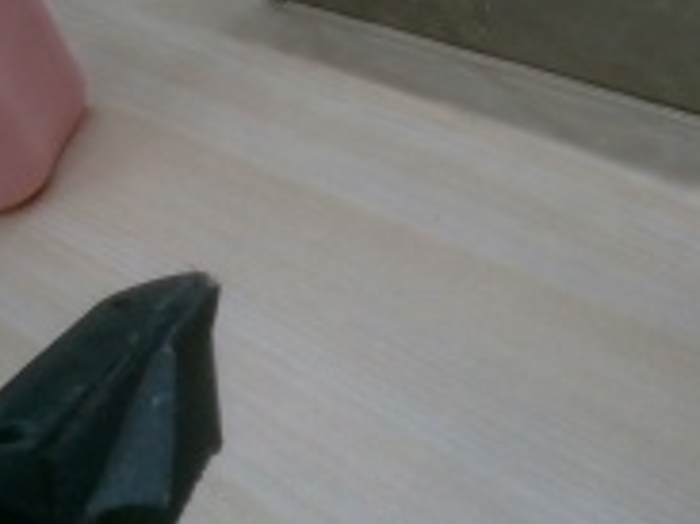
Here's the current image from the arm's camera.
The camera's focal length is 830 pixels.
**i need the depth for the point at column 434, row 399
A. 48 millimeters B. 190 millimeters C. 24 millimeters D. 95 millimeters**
B

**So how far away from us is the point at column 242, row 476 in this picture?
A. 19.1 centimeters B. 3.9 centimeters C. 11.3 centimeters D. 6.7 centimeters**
A

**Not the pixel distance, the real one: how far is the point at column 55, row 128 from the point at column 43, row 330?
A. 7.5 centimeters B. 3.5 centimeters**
A

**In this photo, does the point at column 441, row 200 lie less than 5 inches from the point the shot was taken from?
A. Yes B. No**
B

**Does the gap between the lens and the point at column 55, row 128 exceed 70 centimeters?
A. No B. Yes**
A

